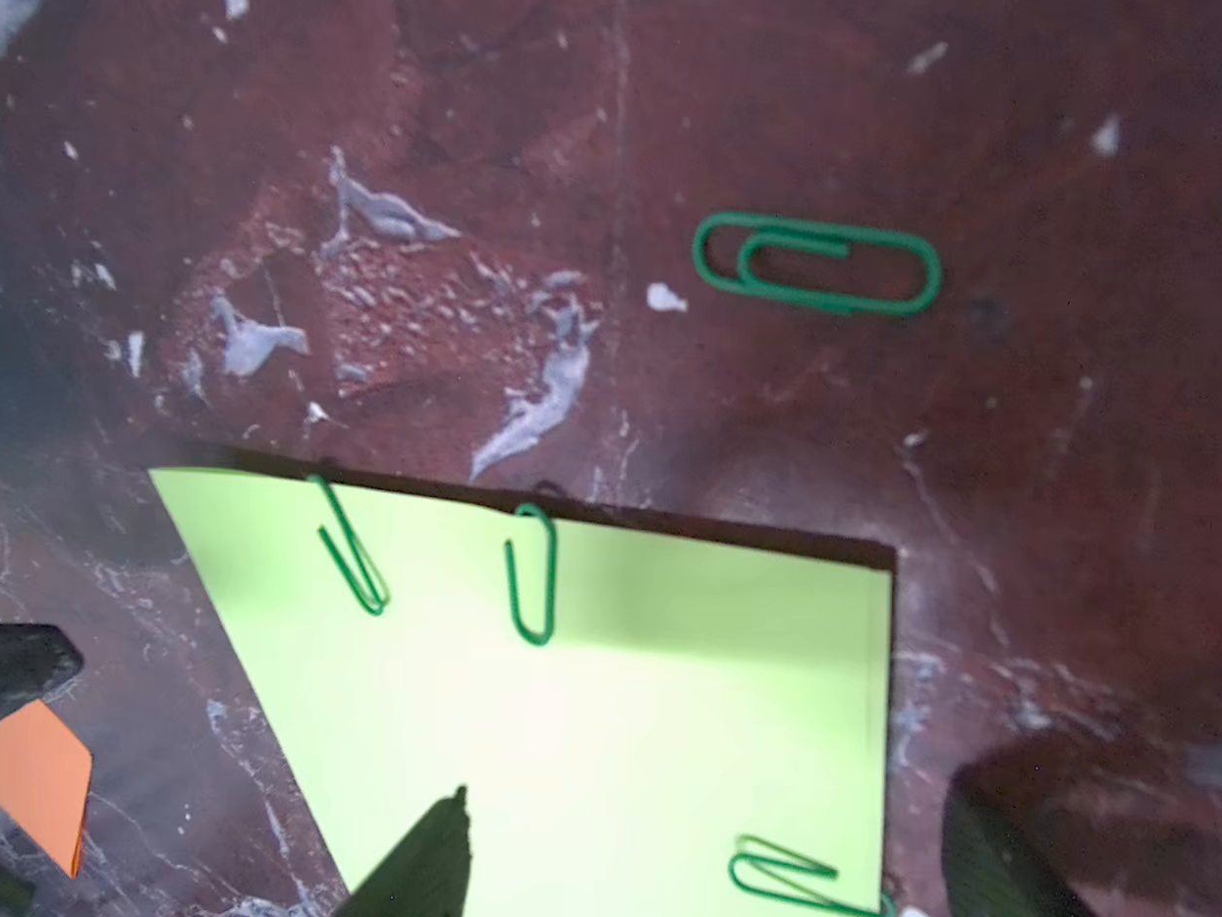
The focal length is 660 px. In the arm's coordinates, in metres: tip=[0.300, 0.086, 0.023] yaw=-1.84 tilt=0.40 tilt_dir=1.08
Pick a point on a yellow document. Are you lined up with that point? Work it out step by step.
Yellow document: pixel (691, 722)
Going straight down, the gripper lands at: (742, 755)
Offset right in the picture ~ -0.009 m
Offset up in the picture ~ 0.004 m
Picture right, in the arm's axes = (cos(yaw), sin(yaw)) = (cos(-1.84), sin(-1.84)) = (-0.266, -0.964)
Picture up, in the arm's axes = (-sin(yaw), cos(yaw)) = (0.964, -0.266)
Move = offset right * picture right + offset up * picture up = -0.009 * (-0.266, -0.964) + 0.004 * (0.964, -0.266) = (0.006, 0.008) m
Target = tip + move = (0.300, 0.086) + (0.006, 0.008) = (0.306, 0.094) m
Distance to move = sqrt(0.006**2 + 0.008**2) = 0.010 m
Lined up (within 0.02 m)? 0.010 < 0.02, so yes
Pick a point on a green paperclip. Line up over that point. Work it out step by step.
Green paperclip: pixel (821, 239)
Going straight down, the gripper lands at: (742, 755)
Offset right in the picture ~ 0.009 m
Offset up in the picture ~ 0.076 m
Picture right, in the arm's axes = (cos(yaw), sin(yaw)) = (cos(-1.84), sin(-1.84)) = (-0.266, -0.964)
Picture up, in the arm's axes = (-sin(yaw), cos(yaw)) = (0.964, -0.266)
Move = offset right * picture right + offset up * picture up = 0.009 * (-0.266, -0.964) + 0.076 * (0.964, -0.266) = (0.071, -0.029) m
Target = tip + move = (0.300, 0.086) + (0.071, -0.029) = (0.371, 0.057) m
Distance to move = sqrt(0.071**2 + (-0.029)**2) = 0.077 m
Lined up already (within 0.02 m)? 0.077 >= 0.02, so no
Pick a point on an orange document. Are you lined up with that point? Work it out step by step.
Orange document: pixel (16, 747)
Going straight down, the gripper lands at: (742, 755)
Offset right in the picture ~ -0.330 m
Offset up in the picture ~ -0.131 m
Picture right, in the arm's axes = (cos(yaw), sin(yaw)) = (cos(-1.84), sin(-1.84)) = (-0.266, -0.964)
Picture up, in the arm's axes = (-sin(yaw), cos(yaw)) = (0.964, -0.266)
Move = offset right * picture right + offset up * picture up = -0.330 * (-0.266, -0.964) + (-0.131) * (0.964, -0.266) = (-0.039, 0.353) m
Target = tip + move = (0.300, 0.086) + (-0.039, 0.353) = (0.261, 0.439) m
Distance to move = sqrt((-0.039)**2 + 0.353**2) = 0.355 m
Lined up (within 0.02 m)? 0.355 >= 0.02, so no
